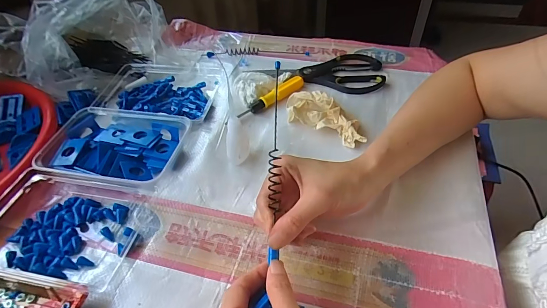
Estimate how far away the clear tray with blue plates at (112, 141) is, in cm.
41.4
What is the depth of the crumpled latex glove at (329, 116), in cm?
43.5
